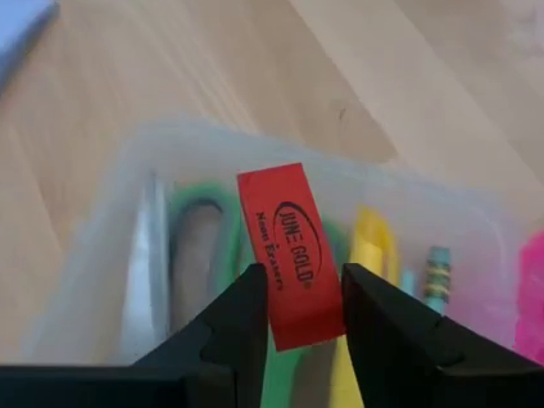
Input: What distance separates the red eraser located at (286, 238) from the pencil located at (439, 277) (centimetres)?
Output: Approximately 7 centimetres.
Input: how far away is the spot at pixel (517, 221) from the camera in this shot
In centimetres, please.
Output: Approximately 17 centimetres.
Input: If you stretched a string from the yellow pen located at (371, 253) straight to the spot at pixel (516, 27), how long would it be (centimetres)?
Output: Approximately 15 centimetres.
